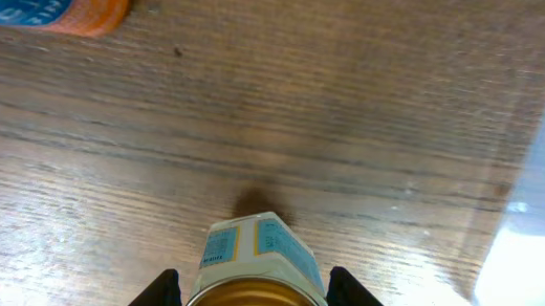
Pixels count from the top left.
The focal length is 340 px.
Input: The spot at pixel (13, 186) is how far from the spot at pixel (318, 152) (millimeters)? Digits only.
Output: 120
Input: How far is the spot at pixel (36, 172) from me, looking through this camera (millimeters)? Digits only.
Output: 127
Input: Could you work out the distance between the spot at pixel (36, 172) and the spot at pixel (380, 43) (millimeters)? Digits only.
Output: 135
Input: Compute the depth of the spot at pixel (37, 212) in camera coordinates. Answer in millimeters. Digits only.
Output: 131
